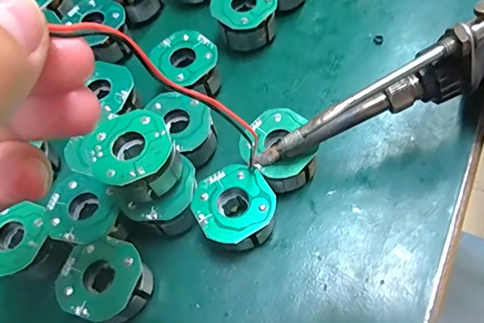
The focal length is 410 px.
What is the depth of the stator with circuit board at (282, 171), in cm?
17.5
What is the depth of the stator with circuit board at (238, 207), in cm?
16.6
